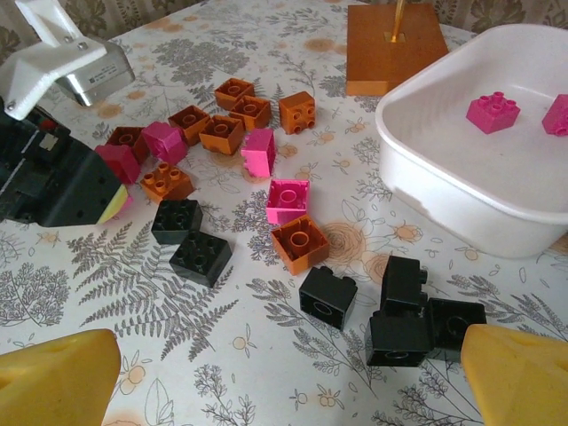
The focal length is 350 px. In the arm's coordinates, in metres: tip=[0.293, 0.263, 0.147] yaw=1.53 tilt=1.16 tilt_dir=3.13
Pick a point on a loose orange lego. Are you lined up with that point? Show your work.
Loose orange lego: at (300, 242)
Where the gripper would land, going straight down: below the image
Error right in the image ≈ 0.002 m
Error up in the image ≈ 0.118 m
Image right, in the arm's axes = (cos(yaw), sin(yaw)) = (cos(1.53), sin(1.53)) = (0.041, 0.999)
Image up, in the arm's axes = (-sin(yaw), cos(yaw)) = (-0.999, 0.041)
Move = error right × image right + error up × image up = 0.002 × (0.041, 0.999) + 0.118 × (-0.999, 0.041) = (-0.118, 0.007) m
Target = tip + move = (0.293, 0.263) + (-0.118, 0.007) = (0.175, 0.270) m
Length of the move = √((-0.118)² + 0.007²) = 0.118 m
Lined up (within 0.02 m)? 0.118 ≥ 0.02, so no
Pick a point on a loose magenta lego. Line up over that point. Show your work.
Loose magenta lego: at (288, 201)
Where the gripper would land, going straight down: below the image
Error right in the image ≈ -0.005 m
Error up in the image ≈ 0.159 m
Image right, in the arm's axes = (cos(yaw), sin(yaw)) = (cos(1.53), sin(1.53)) = (0.041, 0.999)
Image up, in the arm's axes = (-sin(yaw), cos(yaw)) = (-0.999, 0.041)
Move = error right × image right + error up × image up = -0.005 × (0.041, 0.999) + 0.159 × (-0.999, 0.041) = (-0.159, 0.002) m
Target = tip + move = (0.293, 0.263) + (-0.159, 0.002) = (0.134, 0.265) m
Length of the move = √((-0.159)² + 0.002²) = 0.159 m
Lined up before moving (within 0.02 m)? 0.159 ≥ 0.02, so no
